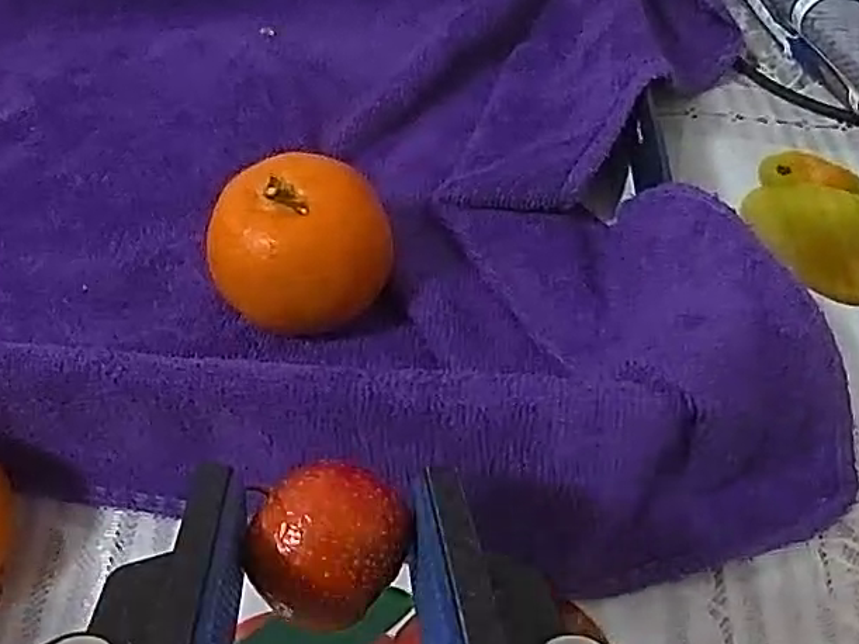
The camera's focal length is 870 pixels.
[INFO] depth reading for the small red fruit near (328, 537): 103 millimeters.
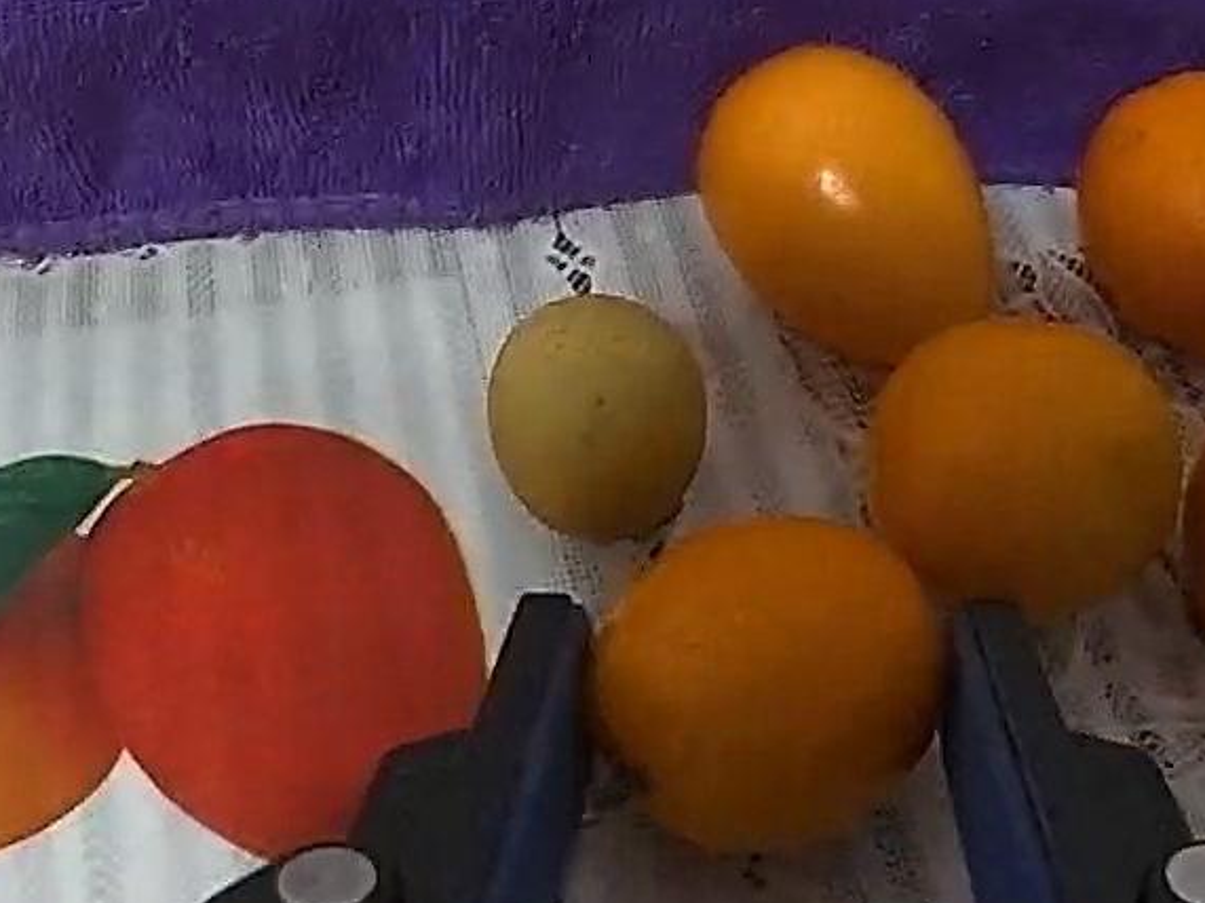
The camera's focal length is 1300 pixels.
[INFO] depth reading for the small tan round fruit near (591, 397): 131 millimeters.
